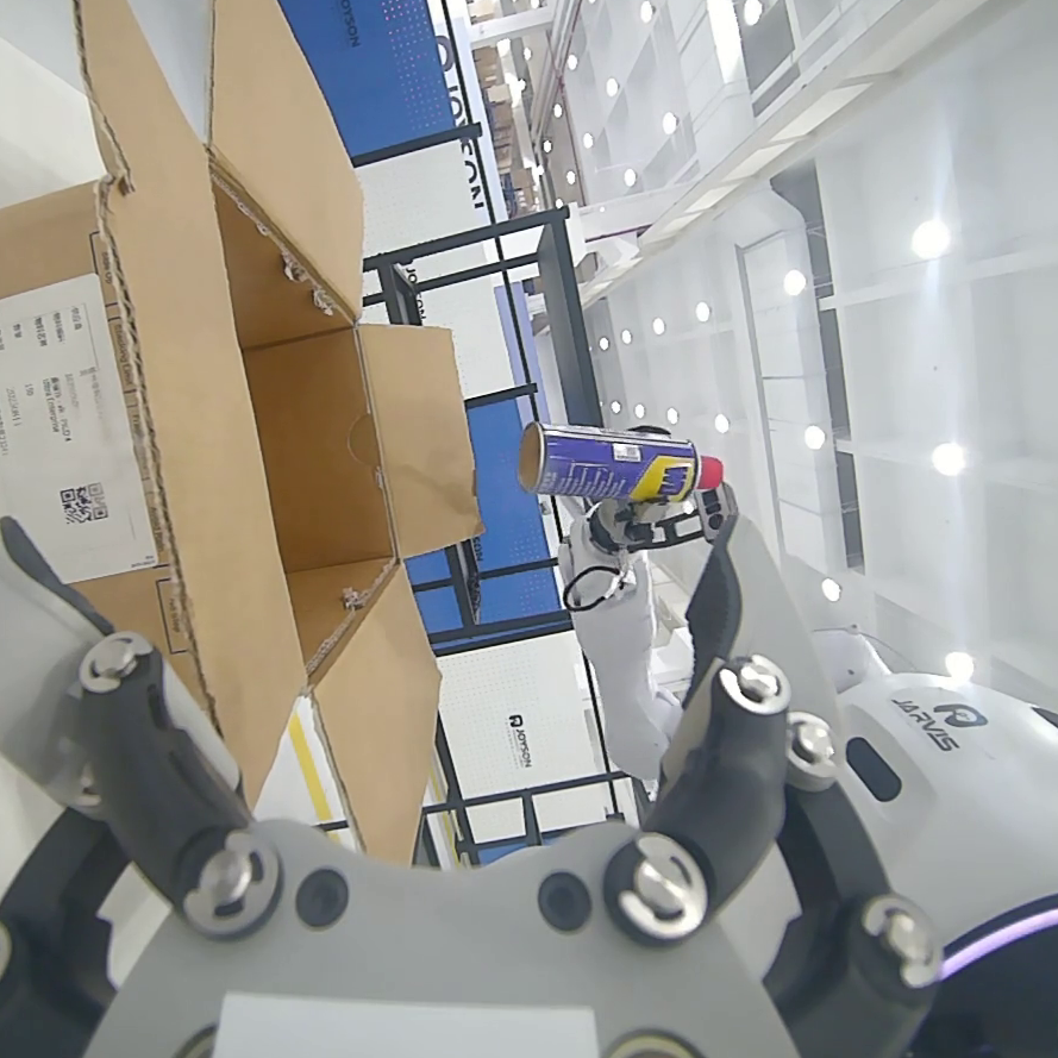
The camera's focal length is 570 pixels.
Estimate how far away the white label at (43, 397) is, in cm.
24.8
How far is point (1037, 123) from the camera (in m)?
3.092
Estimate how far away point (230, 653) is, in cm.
14.1
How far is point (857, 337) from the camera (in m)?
4.511
